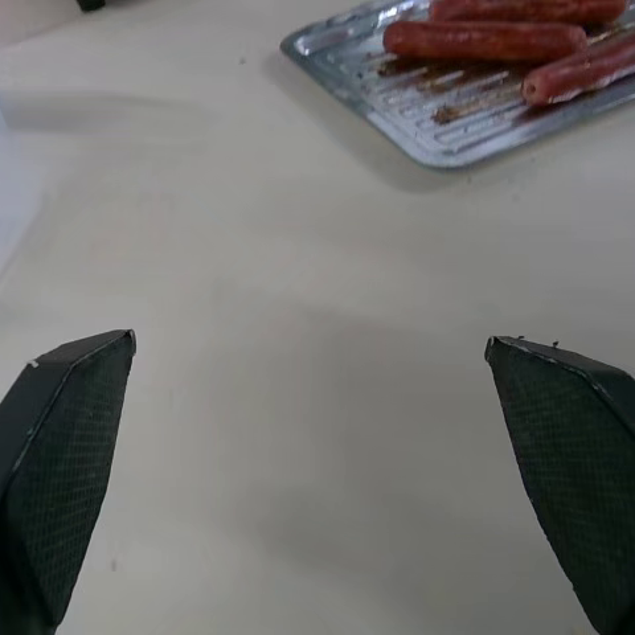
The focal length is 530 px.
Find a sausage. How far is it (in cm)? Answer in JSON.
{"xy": [597, 66], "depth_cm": 22.2}
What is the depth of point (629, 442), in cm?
6.4
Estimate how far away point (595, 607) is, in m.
0.07
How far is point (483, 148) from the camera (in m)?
0.21
